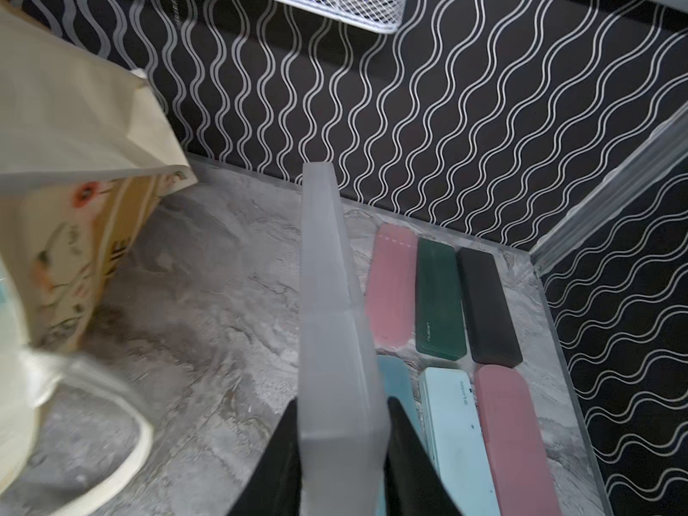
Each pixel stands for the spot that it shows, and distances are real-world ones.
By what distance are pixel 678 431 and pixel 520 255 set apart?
1.135 ft

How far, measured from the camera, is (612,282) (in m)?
0.45

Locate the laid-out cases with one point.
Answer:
(436, 303)

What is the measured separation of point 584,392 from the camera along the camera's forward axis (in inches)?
17.63

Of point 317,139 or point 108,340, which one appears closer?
point 108,340

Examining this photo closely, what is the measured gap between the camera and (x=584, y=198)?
53.8 centimetres

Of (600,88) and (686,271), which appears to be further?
(600,88)

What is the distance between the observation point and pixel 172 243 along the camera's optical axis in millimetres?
455

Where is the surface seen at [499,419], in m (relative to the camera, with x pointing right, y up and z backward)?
(0.204, -0.198, -0.380)

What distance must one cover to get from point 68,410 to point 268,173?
0.48 meters

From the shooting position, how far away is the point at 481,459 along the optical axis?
344 mm

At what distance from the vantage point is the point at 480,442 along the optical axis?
35.5 cm

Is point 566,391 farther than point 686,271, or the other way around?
point 566,391

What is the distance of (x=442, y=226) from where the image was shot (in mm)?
641

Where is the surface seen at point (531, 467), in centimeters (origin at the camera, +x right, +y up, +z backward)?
(22.9, -23.8, -35.4)

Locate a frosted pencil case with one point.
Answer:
(329, 290)

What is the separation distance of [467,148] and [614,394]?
1.353ft

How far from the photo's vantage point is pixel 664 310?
376mm

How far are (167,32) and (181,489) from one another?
2.017 ft
